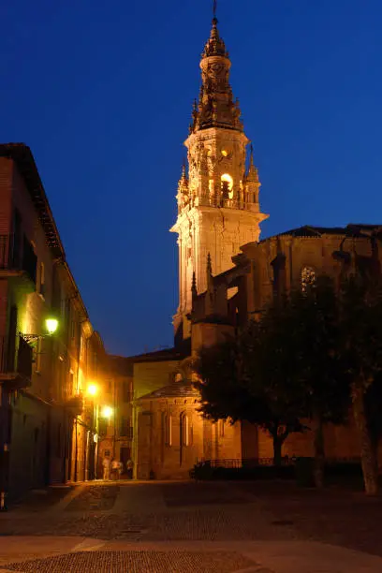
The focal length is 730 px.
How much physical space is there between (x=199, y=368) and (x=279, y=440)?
6.61 metres

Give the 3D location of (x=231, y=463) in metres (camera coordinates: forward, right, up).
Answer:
(52.50, 2.92, -12.74)

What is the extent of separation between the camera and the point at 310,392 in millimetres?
26641

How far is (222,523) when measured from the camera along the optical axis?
1617 cm

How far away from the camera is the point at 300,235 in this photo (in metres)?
61.9

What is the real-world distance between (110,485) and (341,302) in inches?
648

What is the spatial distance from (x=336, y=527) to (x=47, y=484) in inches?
788

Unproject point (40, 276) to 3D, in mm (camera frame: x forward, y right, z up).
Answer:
(29453, -6054, 396)

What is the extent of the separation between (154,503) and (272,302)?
35.4 feet

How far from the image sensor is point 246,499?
925 inches

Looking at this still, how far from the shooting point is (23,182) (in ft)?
82.5

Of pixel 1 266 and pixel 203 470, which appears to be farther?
pixel 203 470

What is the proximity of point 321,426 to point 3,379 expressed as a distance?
14020mm

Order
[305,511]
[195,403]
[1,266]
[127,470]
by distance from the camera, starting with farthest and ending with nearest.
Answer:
[127,470] > [195,403] > [1,266] > [305,511]

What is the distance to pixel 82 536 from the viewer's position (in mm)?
14367

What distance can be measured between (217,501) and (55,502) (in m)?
5.16

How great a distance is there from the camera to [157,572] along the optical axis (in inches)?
385

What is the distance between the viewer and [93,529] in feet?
50.7

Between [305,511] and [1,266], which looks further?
[1,266]

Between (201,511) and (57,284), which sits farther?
(57,284)

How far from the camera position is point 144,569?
10047 millimetres

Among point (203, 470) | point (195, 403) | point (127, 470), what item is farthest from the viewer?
point (127, 470)

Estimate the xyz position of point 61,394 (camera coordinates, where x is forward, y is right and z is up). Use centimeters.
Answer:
(3619, -642, -535)
